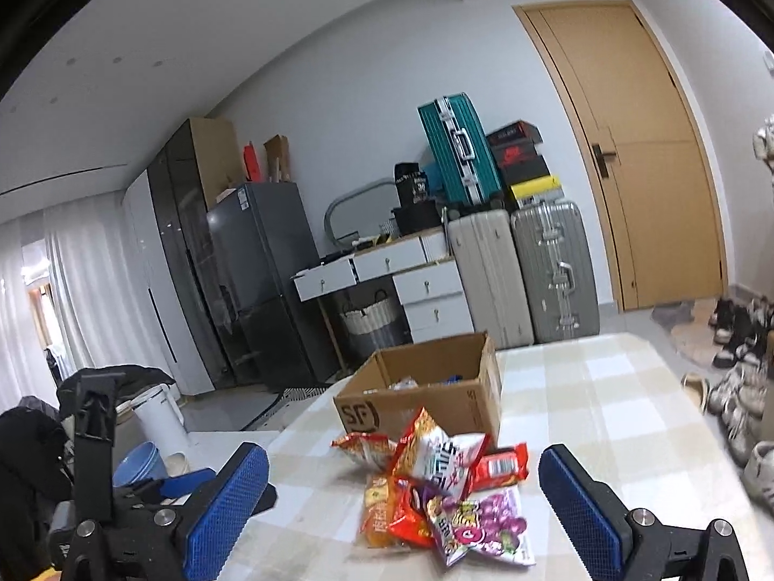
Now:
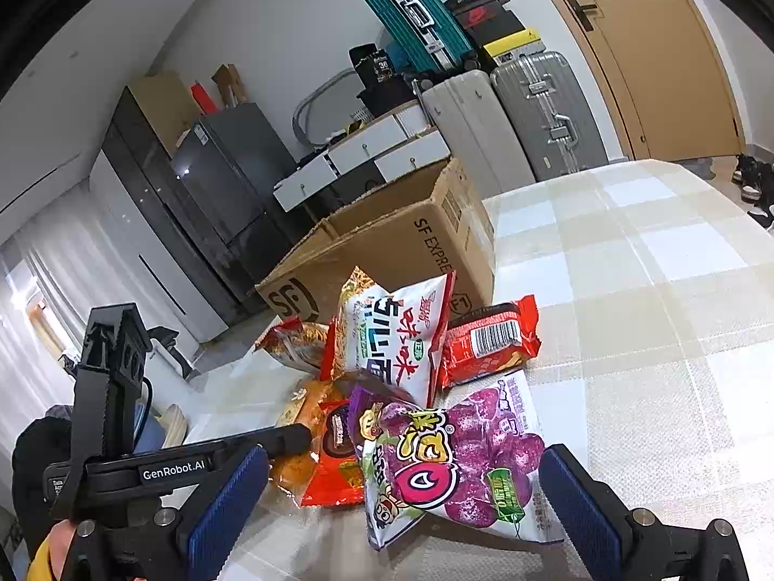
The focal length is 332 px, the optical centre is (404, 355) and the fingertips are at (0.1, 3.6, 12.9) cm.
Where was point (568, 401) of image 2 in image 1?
[539, 504]
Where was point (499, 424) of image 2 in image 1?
[503, 512]
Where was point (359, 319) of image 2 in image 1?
[430, 451]
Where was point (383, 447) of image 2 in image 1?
[447, 519]
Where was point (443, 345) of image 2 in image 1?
[474, 467]
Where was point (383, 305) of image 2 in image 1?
[447, 447]
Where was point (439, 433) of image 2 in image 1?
[473, 513]
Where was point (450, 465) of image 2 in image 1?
[480, 528]
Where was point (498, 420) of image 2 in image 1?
[503, 510]
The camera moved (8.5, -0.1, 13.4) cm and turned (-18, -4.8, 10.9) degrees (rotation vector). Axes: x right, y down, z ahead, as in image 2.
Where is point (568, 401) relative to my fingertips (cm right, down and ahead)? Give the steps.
Same point in image 1: (539, 504)
Lens distortion: too large to triangulate
Depth by eye ≈ 15.2 cm
Right of the camera ≈ 8.3 cm
Down from the camera ≈ 2.3 cm
Offset = (right, down, depth) - fingertips = (8.3, 2.3, 15.2) - (0.1, 3.6, 12.9) = (8.2, -1.3, 2.3) cm
If I closed now, would that point be between the fingertips? no
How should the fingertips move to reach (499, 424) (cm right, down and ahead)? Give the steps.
Same point in image 1: (503, 512)
Lens distortion: too large to triangulate
Depth by eye ≈ 13.5 cm
Right of the camera ≈ 4.1 cm
Down from the camera ≈ 2.9 cm
Offset = (right, down, depth) - fingertips = (4.1, 2.9, 13.5) - (0.1, 3.6, 12.9) = (4.0, -0.7, 0.6) cm
If I closed now, would that point be between the fingertips? maybe
